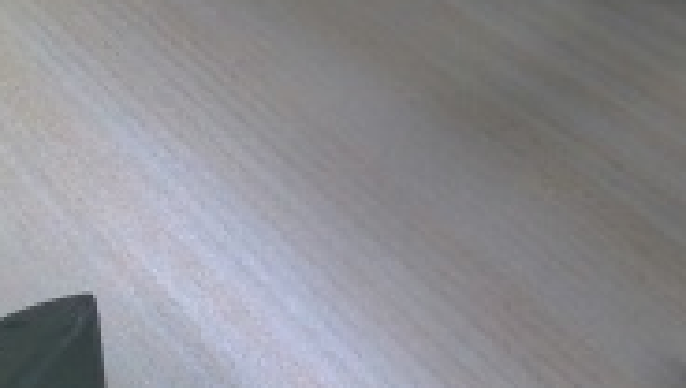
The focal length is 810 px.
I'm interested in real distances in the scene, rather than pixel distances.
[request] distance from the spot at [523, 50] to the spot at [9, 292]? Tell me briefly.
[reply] approx 0.090 m
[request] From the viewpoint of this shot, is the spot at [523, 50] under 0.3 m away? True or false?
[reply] True
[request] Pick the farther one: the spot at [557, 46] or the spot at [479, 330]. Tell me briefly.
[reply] Probably the spot at [557, 46].
